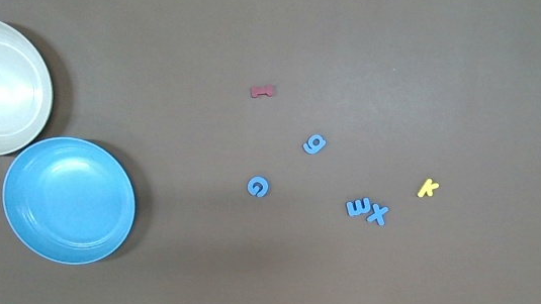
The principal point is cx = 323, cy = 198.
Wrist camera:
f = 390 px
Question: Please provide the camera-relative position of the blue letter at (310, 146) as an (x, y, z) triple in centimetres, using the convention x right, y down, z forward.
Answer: (-1.9, -8.1, 61.6)

